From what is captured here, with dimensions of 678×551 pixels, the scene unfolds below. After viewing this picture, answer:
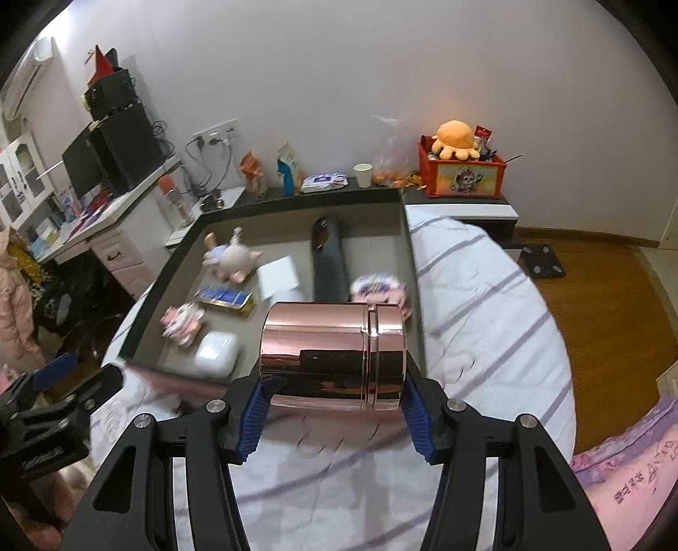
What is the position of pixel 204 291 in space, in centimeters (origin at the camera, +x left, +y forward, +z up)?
(15.2, 28.0, -0.2)

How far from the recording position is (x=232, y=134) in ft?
3.176

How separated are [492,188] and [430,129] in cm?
35.4

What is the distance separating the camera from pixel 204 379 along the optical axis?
0.166 m

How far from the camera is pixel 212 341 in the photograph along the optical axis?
0.226 metres

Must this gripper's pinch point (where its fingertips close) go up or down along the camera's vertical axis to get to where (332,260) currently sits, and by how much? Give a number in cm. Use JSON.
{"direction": "up", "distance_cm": 6.6}

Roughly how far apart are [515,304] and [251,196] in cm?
117.0

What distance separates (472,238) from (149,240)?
1136 mm

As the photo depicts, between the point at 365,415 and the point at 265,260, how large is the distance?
0.718 feet

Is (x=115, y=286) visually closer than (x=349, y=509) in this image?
No

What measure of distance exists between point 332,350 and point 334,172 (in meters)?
1.151

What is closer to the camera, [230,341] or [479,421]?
[479,421]

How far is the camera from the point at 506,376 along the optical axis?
6.90 inches

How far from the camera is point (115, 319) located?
1365 mm

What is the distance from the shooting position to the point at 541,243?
116.4 centimetres

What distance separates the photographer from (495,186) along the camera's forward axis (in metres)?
0.820

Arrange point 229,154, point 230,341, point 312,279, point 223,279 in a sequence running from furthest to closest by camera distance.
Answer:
1. point 229,154
2. point 223,279
3. point 312,279
4. point 230,341

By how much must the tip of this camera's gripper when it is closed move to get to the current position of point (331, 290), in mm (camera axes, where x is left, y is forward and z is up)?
(3, 107, 36)

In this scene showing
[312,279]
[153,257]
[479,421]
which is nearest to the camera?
[479,421]

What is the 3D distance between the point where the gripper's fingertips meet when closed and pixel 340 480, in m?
0.103

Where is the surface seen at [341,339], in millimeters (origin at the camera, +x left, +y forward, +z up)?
(-3, 90, -17)

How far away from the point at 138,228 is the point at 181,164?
448 mm

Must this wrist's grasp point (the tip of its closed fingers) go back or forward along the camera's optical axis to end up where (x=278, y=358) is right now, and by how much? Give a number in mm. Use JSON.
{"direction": "back", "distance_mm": 39}

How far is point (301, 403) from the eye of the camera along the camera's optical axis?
0.311ft

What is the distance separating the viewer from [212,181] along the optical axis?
1.144 metres

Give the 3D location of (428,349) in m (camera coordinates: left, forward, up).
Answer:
(-0.081, 0.210, -0.050)

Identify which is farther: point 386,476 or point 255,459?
point 255,459
